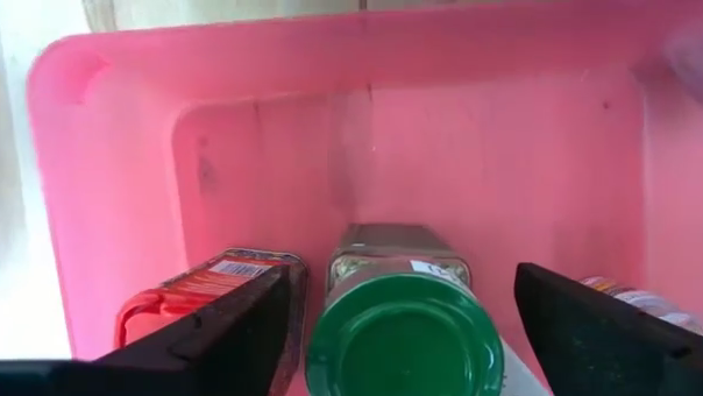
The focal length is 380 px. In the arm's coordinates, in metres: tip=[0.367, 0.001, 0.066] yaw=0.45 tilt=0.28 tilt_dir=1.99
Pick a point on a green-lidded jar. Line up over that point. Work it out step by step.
Green-lidded jar: pixel (404, 344)
Spot straight below the gripper: (404, 279)
Error right in the image ≈ -0.003 m
Error up in the image ≈ -0.007 m
Image right, in the arm's axes = (cos(yaw), sin(yaw)) = (cos(0.45), sin(0.45)) = (0.900, 0.435)
Image up, in the arm's axes = (-sin(yaw), cos(yaw)) = (-0.435, 0.900)
Move = error right · image right + error up · image up = -0.003 · (0.900, 0.435) + (-0.007) · (-0.435, 0.900) = (0.000, -0.008) m
Target = tip + move = (0.367, 0.001) + (0.000, -0.008) = (0.367, -0.007) m
Length of the move = √(0.000² + (-0.008)²) = 0.008 m
Lined up before moving (within 0.02 m)? 0.008 < 0.02, so yes
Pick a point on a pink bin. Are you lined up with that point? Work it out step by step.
Pink bin: pixel (122, 151)
Spot straight below the gripper: (404, 279)
Error right in the image ≈ -0.115 m
Error up in the image ≈ 0.041 m
Image right, in the arm's axes = (cos(yaw), sin(yaw)) = (cos(0.45), sin(0.45)) = (0.900, 0.435)
Image up, in the arm's axes = (-sin(yaw), cos(yaw)) = (-0.435, 0.900)
Move = error right · image right + error up · image up = -0.115 · (0.900, 0.435) + 0.041 · (-0.435, 0.900) = (-0.121, -0.013) m
Target = tip + move = (0.367, 0.001) + (-0.121, -0.013) = (0.246, -0.012) m
Length of the move = √((-0.121)² + (-0.013)²) = 0.122 m
Lined up (within 0.02 m)? 0.122 ≥ 0.02, so no
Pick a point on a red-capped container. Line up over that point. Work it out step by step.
Red-capped container: pixel (198, 291)
Spot straight below the gripper: (404, 279)
Error right in the image ≈ -0.063 m
Error up in the image ≈ -0.005 m
Image right, in the arm's axes = (cos(yaw), sin(yaw)) = (cos(0.45), sin(0.45)) = (0.900, 0.435)
Image up, in the arm's axes = (-sin(yaw), cos(yaw)) = (-0.435, 0.900)
Move = error right · image right + error up · image up = -0.063 · (0.900, 0.435) + (-0.005) · (-0.435, 0.900) = (-0.055, -0.032) m
Target = tip + move = (0.367, 0.001) + (-0.055, -0.032) = (0.312, -0.031) m
Length of the move = √((-0.055)² + (-0.032)²) = 0.064 m
Lined up before moving (within 0.02 m)? 0.064 ≥ 0.02, so no
